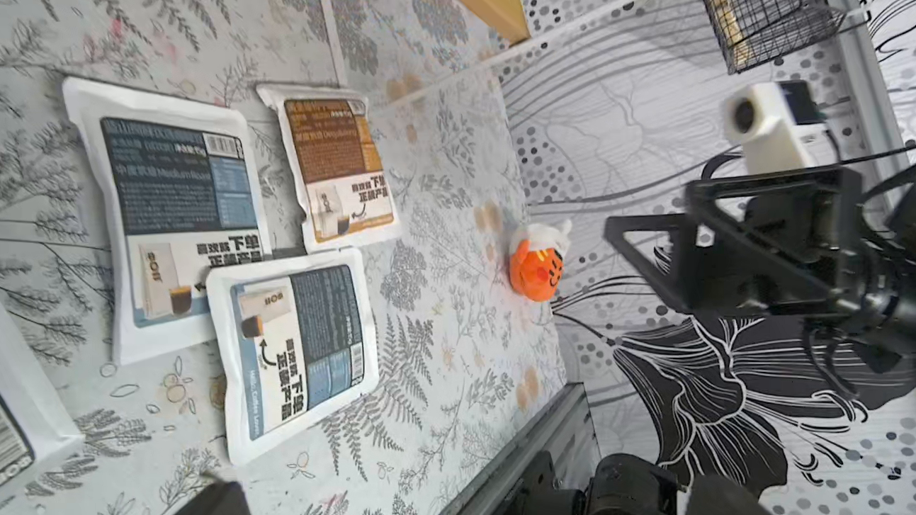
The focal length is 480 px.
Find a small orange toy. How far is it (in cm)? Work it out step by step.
Pixel: (544, 244)
Endpoints: (533, 300), (541, 224)
Span in pixels = √((541 - 533)² + (300 - 224)²) = 76 px
Physical span ≈ 9.0 cm
Depth = focal length · physical span / span in pixels = 480 · 9.0 / 76 = 56.8 cm
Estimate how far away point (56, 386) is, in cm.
19.5
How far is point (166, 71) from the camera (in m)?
0.269
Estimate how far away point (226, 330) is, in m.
0.250
